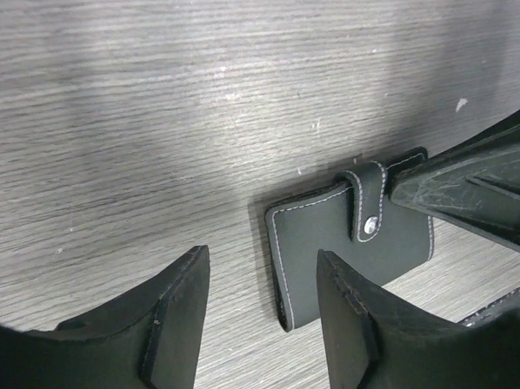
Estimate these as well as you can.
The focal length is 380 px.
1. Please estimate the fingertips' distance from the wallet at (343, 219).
roughly 0.056 m
